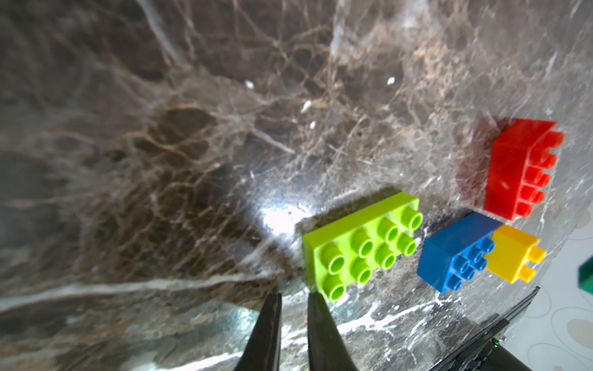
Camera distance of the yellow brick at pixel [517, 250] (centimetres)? ~13.9 centimetres
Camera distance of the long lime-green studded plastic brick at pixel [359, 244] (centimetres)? ~9.0 centimetres
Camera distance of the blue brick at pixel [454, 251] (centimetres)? ~13.4 centimetres
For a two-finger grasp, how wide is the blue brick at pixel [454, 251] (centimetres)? ~3.7 centimetres
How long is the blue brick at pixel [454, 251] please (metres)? ~0.071 metres
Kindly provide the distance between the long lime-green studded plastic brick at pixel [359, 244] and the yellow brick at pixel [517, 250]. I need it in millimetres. ~133 millimetres
